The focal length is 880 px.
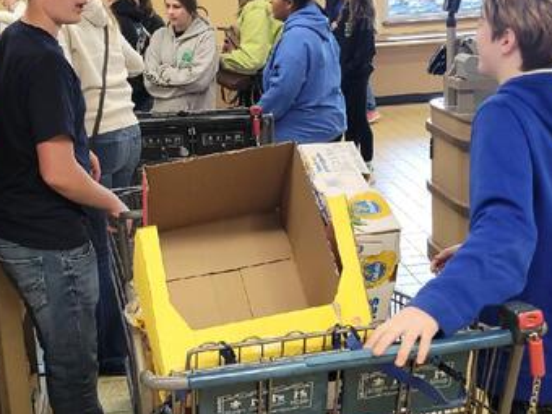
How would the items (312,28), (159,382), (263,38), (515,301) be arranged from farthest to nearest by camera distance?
(263,38), (312,28), (515,301), (159,382)

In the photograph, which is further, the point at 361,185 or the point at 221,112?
the point at 221,112

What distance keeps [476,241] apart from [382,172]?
595 cm

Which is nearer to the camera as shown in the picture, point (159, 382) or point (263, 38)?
point (159, 382)

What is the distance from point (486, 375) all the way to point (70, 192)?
4.11 ft

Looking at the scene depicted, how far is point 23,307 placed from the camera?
10.5 ft

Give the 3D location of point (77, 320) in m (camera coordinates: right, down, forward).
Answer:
(-0.62, 0.35, 2.69)

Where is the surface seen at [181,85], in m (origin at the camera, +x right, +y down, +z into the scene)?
(-0.52, -0.66, 4.80)

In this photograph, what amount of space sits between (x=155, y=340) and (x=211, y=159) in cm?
47

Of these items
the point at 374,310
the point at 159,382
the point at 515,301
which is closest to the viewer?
the point at 159,382

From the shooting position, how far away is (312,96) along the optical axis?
455 centimetres

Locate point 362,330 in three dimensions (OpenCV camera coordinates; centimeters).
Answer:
(17, 24, 172)

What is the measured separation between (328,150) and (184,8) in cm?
264

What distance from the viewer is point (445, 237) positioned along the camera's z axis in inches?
200

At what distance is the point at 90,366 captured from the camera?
9.12 ft

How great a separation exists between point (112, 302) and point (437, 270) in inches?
78.6

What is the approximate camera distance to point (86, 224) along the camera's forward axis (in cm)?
274

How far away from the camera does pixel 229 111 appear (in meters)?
4.17

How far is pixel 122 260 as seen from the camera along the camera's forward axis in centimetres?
233

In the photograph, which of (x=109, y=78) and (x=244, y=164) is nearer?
(x=244, y=164)

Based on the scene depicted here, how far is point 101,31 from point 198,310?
6.14 ft

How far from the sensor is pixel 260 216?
2.18m

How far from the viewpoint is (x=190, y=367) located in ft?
5.29
